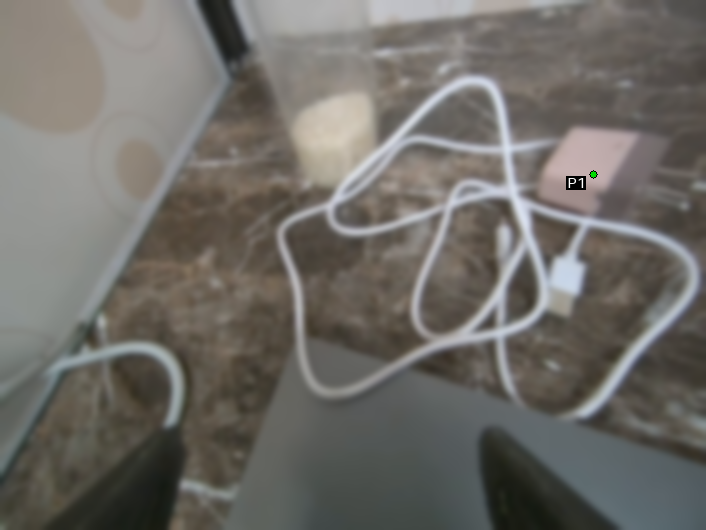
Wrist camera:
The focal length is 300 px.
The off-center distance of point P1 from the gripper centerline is 6 inches right.
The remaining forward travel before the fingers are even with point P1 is 4 inches.
